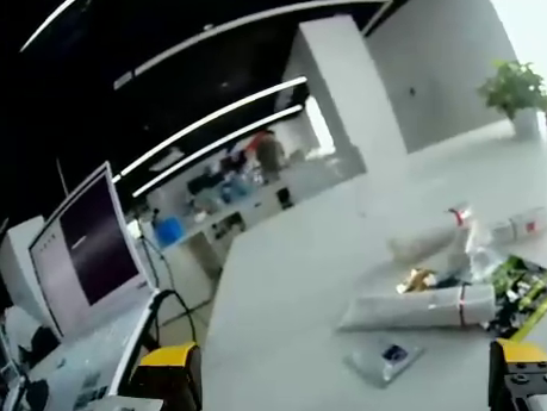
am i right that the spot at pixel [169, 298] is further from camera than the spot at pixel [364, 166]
Yes.
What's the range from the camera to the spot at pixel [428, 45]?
Measured from the camera, the spot at pixel [428, 45] is 2.08 meters away.
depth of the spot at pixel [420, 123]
The camera depth at the spot at pixel [420, 123] is 2.80 meters.
